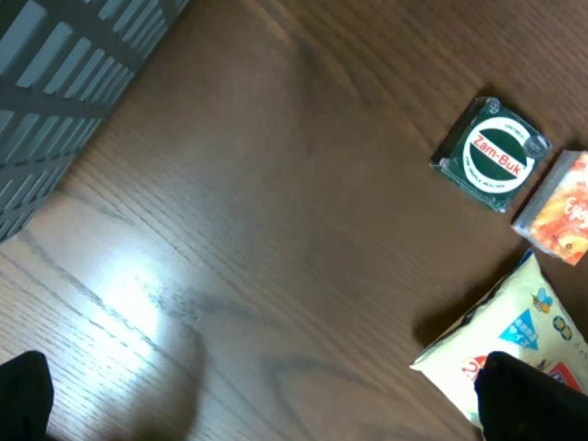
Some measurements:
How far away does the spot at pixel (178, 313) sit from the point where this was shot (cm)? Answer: 35.1 centimeters
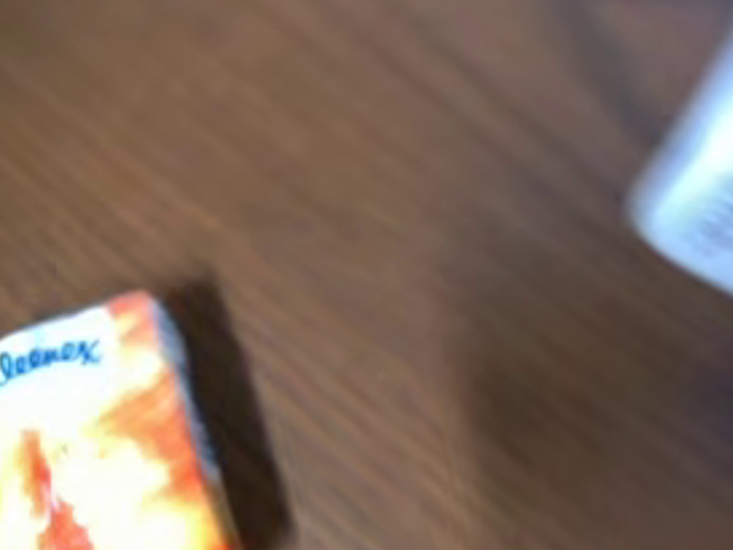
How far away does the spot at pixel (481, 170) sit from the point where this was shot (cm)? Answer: 23.5 centimeters
